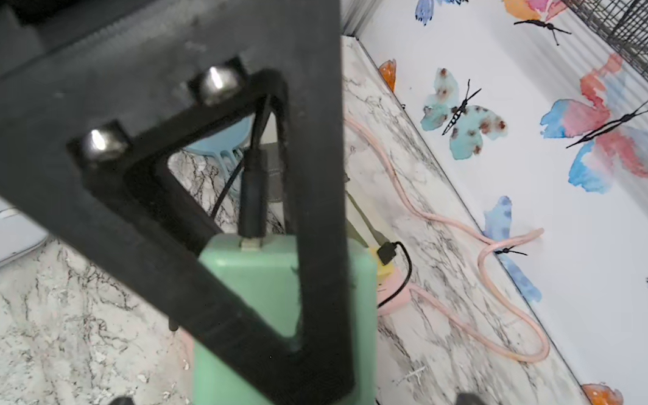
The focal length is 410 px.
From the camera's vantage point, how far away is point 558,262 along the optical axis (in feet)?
1.869

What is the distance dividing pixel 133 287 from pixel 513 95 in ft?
2.034

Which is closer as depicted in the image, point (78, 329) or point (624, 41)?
point (78, 329)

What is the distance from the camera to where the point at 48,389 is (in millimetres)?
259

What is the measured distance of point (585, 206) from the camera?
0.544 metres

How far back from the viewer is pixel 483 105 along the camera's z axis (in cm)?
62.8

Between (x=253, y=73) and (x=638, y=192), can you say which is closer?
(x=253, y=73)

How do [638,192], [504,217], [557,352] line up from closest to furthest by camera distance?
1. [638,192]
2. [557,352]
3. [504,217]

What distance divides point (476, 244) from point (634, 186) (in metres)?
0.182

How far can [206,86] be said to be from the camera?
64 millimetres

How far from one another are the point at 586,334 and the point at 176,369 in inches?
19.82

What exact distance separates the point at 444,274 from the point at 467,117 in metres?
0.250

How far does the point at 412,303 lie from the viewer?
469 mm

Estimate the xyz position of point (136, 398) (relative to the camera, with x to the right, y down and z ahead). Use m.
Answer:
(-0.135, 0.130, 0.283)

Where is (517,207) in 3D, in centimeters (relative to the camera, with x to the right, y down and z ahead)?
(26.6, 0.6, 60.3)

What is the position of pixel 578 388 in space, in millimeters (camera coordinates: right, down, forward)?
(300, 206, 531)

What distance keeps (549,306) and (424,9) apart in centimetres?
45.7

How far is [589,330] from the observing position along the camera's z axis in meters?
0.551

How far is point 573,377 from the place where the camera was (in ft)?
1.763

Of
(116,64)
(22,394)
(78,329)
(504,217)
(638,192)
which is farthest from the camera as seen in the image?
(504,217)

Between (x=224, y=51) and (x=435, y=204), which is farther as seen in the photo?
(x=435, y=204)

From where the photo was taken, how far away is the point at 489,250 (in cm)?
59.2

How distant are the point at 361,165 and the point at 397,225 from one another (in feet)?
0.294
